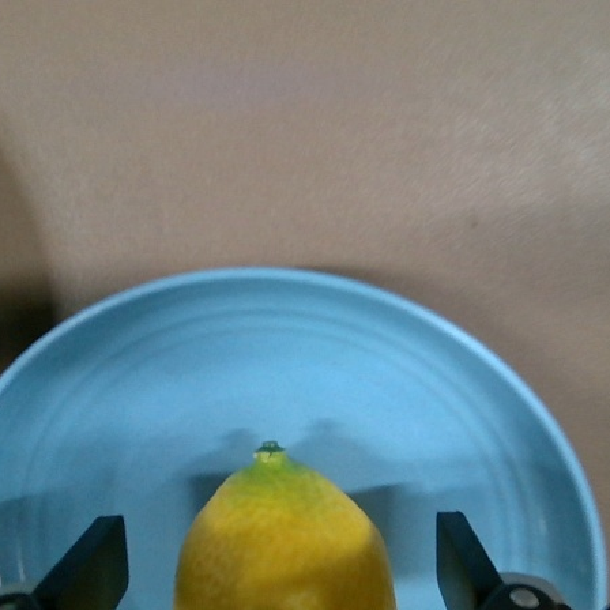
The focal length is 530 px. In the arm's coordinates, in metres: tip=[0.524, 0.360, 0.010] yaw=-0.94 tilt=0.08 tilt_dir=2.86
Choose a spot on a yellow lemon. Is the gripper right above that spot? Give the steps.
Yellow lemon: at (285, 565)
Going straight down, the gripper lands at: (282, 520)
Error right in the image ≈ 0.005 m
Error up in the image ≈ 0.012 m (measured in the arm's xy plane; from this camera angle, the point appears below the landing spot)
Image right, in the arm's axes = (cos(yaw), sin(yaw)) = (cos(-0.94), sin(-0.94)) = (0.590, -0.808)
Image up, in the arm's axes = (-sin(yaw), cos(yaw)) = (0.808, 0.590)
Move = error right × image right + error up × image up = 0.005 × (0.590, -0.808) + 0.012 × (0.808, 0.590) = (0.013, 0.003) m
Goal = tip + move = (0.524, 0.360) + (0.013, 0.003) = (0.537, 0.363) m
Length of the move = √(0.013² + 0.003²) = 0.013 m
Lined up (within 0.02 m)? 0.013 < 0.02, so yes
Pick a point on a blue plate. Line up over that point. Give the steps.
Blue plate: at (151, 395)
Going straight down, the gripper lands at: (282, 520)
Error right in the image ≈ -0.041 m
Error up in the image ≈ 0.039 m
Image right, in the arm's axes = (cos(yaw), sin(yaw)) = (cos(-0.94), sin(-0.94)) = (0.590, -0.808)
Image up, in the arm's axes = (-sin(yaw), cos(yaw)) = (0.808, 0.590)
Move = error right × image right + error up × image up = -0.041 × (0.590, -0.808) + 0.039 × (0.808, 0.590) = (0.007, 0.056) m
Goal = tip + move = (0.524, 0.360) + (0.007, 0.056) = (0.531, 0.416) m
Length of the move = √(0.007² + 0.056²) = 0.056 m
Already lined up (within 0.02 m)? 0.056 ≥ 0.02, so no
